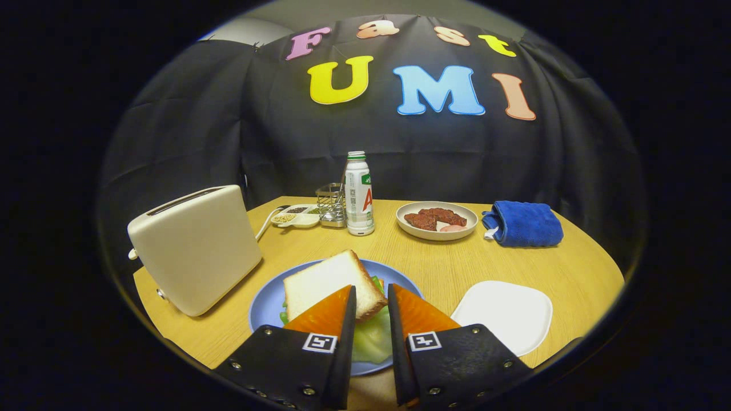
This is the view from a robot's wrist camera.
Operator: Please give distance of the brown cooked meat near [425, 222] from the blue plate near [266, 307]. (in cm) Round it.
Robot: approx. 38 cm
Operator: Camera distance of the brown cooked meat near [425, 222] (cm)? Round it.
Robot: approx. 44 cm
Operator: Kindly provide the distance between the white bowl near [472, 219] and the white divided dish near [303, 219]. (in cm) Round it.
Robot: approx. 45 cm
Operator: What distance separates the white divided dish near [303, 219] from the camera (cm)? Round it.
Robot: approx. 49 cm
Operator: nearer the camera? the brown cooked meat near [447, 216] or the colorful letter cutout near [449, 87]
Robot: the brown cooked meat
